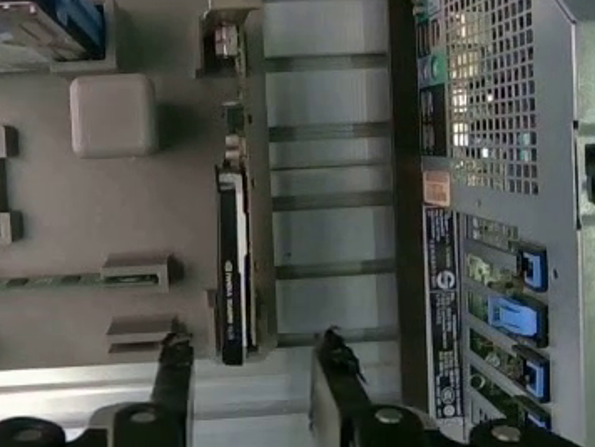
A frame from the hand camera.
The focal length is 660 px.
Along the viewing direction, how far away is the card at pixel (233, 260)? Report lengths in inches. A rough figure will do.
Approximately 12 in.
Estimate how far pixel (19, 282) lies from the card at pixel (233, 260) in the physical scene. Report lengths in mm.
Approximately 131 mm.
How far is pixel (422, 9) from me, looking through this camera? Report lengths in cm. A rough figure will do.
Approximately 35 cm.
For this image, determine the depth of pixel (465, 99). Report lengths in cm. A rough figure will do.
Approximately 31 cm.
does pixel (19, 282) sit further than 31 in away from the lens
No.
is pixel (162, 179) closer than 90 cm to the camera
Yes.
